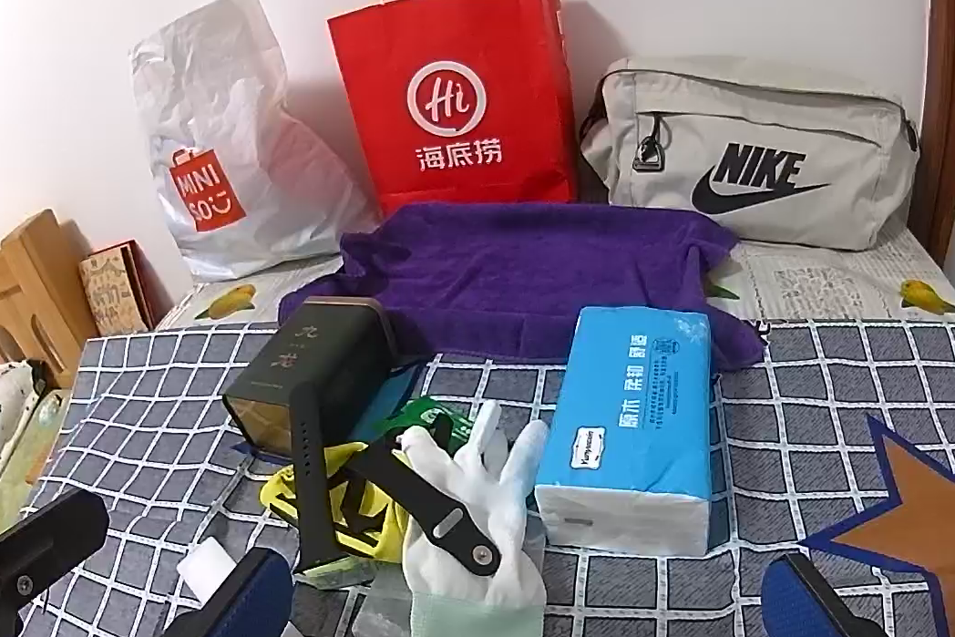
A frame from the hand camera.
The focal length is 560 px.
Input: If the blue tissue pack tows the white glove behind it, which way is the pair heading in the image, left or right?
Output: Right
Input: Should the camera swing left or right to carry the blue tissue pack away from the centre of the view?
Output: Left
